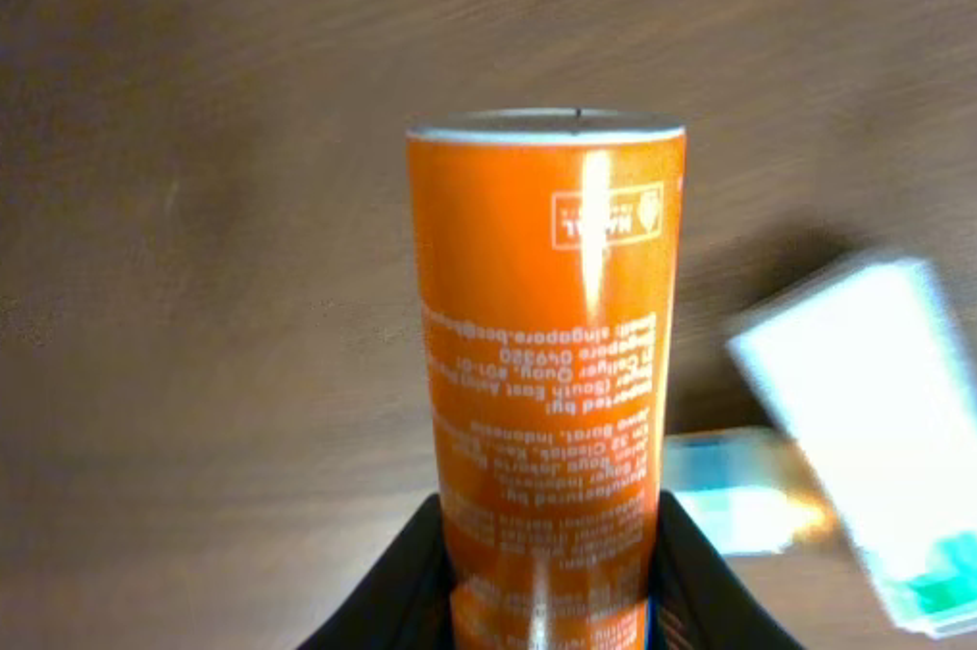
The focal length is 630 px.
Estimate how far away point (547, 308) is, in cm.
6.3
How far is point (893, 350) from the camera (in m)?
0.195
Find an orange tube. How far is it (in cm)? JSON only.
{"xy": [545, 185], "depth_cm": 5.8}
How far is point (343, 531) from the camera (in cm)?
27.9
